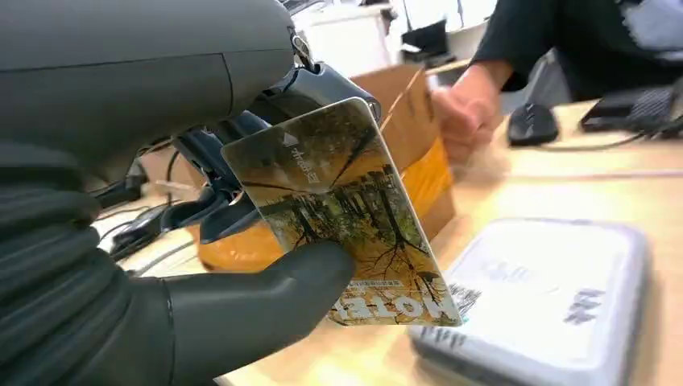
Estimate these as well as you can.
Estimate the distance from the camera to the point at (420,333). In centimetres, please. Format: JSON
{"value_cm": 16.7}
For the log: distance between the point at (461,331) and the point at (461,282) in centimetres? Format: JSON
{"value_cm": 3.5}
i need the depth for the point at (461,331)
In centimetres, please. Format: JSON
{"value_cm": 15.6}
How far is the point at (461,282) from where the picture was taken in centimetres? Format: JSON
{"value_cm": 18.6}
